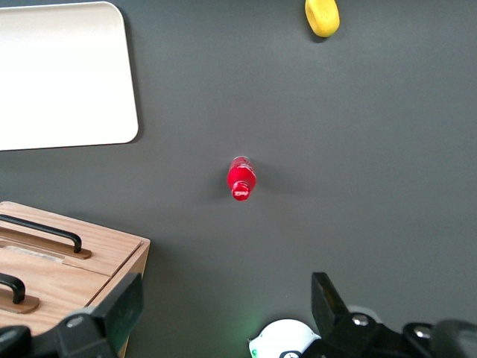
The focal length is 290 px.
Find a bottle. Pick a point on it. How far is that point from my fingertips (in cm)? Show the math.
Where the fingertips would meet: at (223, 278), depth: about 15.5 cm
Bottle: at (241, 178), depth: about 45.9 cm
Forward = object depth - fingertip depth = 45.9 - 15.5 = 30.4 cm
Right of the fingertips: about 0.9 cm
Down from the fingertips: about -5.5 cm
Total distance = sqrt(forward^2 + right^2 + down^2) = sqrt(30.4^2 + 0.9^2 + (-5.5)^2) = 30.9 cm
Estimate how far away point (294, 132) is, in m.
0.597
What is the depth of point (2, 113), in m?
0.581
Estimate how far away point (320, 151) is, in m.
0.607
